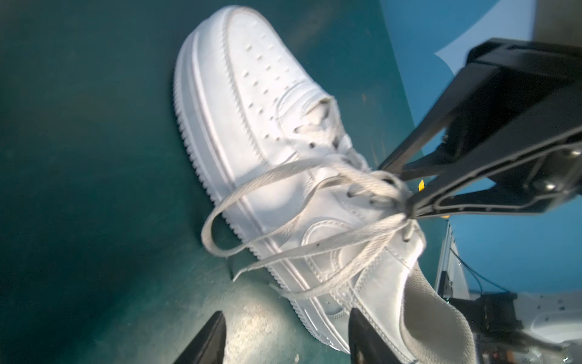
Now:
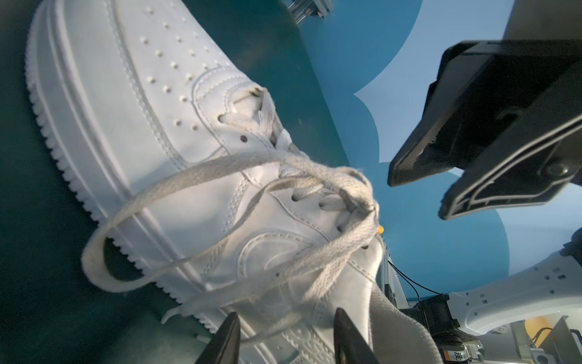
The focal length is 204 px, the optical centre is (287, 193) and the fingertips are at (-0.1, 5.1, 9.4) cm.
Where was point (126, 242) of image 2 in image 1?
[230, 216]
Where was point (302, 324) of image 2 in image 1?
[347, 289]
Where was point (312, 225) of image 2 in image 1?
[361, 217]
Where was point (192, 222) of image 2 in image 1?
[273, 207]
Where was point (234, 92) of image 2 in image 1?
[307, 107]
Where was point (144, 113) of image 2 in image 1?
[245, 130]
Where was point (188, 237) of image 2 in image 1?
[269, 217]
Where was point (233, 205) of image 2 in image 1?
[305, 193]
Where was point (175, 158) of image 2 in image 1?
[264, 162]
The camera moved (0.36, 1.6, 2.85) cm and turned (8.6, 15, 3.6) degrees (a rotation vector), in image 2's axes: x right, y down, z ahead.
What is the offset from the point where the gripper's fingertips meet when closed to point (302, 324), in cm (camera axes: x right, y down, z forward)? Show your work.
In image 1: (347, 289)
Lens distortion: small
With the camera's turn undone = (347, 289) rotated by (-8.6, -15, -3.6) degrees = (302, 321)
Shift in y = 321 - 324 = -3 px, too small to triangulate
Depth by eye ≈ 9.4 cm
Right of the camera ≈ 0.7 cm
Down from the camera ≈ 5.6 cm
Offset = (right, down, depth) - fingertips = (0.7, 5.6, 9.4) - (-0.1, 5.1, 9.4) = (0.8, 0.5, 0.0) cm
Between the fingers? yes
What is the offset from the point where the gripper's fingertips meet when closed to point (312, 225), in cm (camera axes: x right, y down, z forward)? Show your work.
In image 1: (361, 217)
Lens distortion: small
With the camera's turn undone = (361, 217) rotated by (-8.6, -15, -3.6) degrees = (308, 244)
Shift in y = 244 - 225 = 19 px
Pixels from centre = 244 - 193 = 51 px
Depth = (focal length · move down - pixels from centre · move ahead) / shift = (204 · 1.6 - 51 · 2.85) / 19 = (326.4 - 145.35) / 19 = 181.05 / 19 = 9.5 cm
Right of the camera = (x - centre x) · depth / focal length = (312 - 287) · 9.5 / 204 = 1.2 cm
Down from the camera = (y - centre y) · depth / focal length = (225 - 193) · 9.5 / 204 = 1.5 cm
Offset = (right, down, depth) - fingertips = (1.2, 1.5, 9.5) - (-0.1, 5.1, 9.4) = (1.3, -3.6, 0.1) cm
Between the fingers? no
